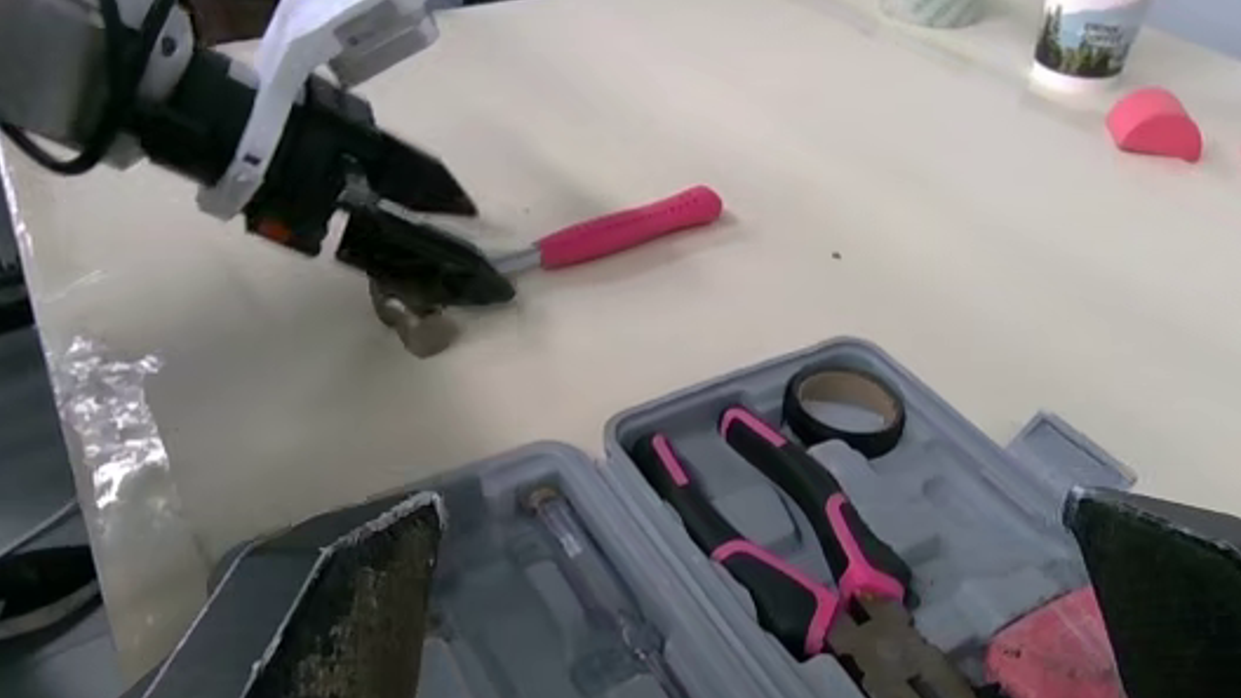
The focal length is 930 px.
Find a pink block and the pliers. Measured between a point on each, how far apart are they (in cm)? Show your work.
Pink block: at (1150, 123), depth: about 53.7 cm
Pliers: at (859, 619), depth: about 27.1 cm
Gap across the image: about 33.5 cm
Depth gap = 53.7 - 27.1 = 26.6 cm
Total distance = sqrt(gap across the image^2 + depth gap^2) = sqrt(33.5^2 + 26.6^2) = 42.8 cm
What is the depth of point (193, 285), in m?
0.423
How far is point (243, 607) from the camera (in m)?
0.067
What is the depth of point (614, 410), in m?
0.366
